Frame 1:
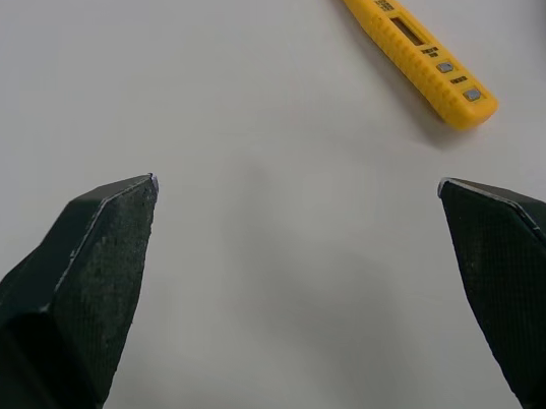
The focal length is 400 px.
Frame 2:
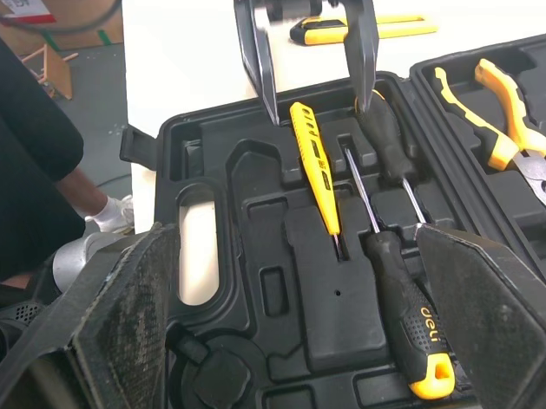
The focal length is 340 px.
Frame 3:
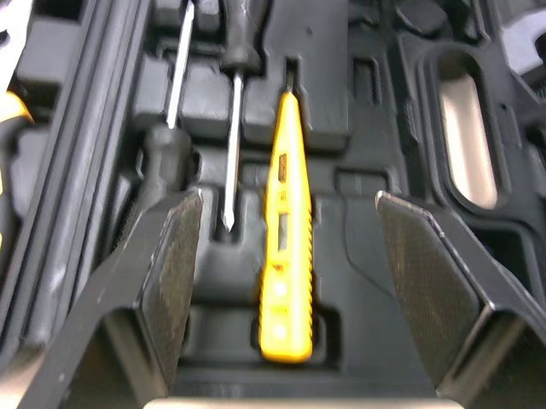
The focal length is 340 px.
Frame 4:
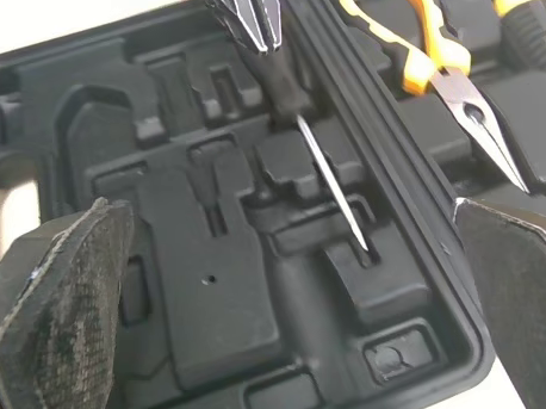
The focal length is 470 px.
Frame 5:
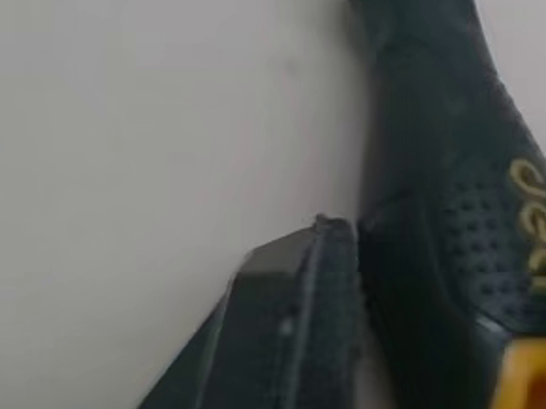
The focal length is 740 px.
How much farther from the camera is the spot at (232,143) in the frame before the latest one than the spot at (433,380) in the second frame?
72 mm.

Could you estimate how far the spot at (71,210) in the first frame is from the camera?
69 mm.

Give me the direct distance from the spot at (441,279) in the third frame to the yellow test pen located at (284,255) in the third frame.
68 mm.

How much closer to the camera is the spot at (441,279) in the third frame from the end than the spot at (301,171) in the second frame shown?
169 mm.

